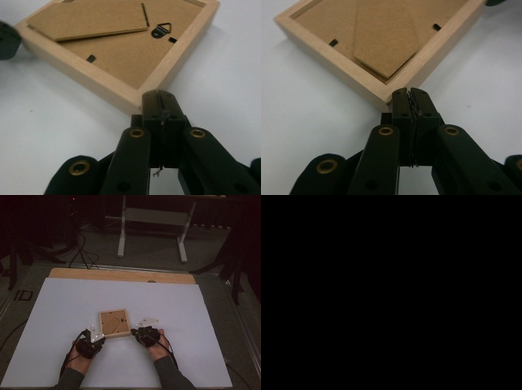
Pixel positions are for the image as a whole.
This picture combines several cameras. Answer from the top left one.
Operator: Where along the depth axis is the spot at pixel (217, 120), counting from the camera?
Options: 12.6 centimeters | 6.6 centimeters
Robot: 12.6 centimeters
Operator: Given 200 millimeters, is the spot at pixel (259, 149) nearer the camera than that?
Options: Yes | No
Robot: Yes
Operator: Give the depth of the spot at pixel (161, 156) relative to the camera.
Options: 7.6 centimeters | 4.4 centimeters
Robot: 7.6 centimeters
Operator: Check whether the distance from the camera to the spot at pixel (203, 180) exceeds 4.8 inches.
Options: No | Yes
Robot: No
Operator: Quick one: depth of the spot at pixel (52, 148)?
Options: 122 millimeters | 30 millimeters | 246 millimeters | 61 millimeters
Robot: 122 millimeters
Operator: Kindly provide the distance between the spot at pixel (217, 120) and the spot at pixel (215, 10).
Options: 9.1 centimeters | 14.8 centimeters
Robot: 9.1 centimeters
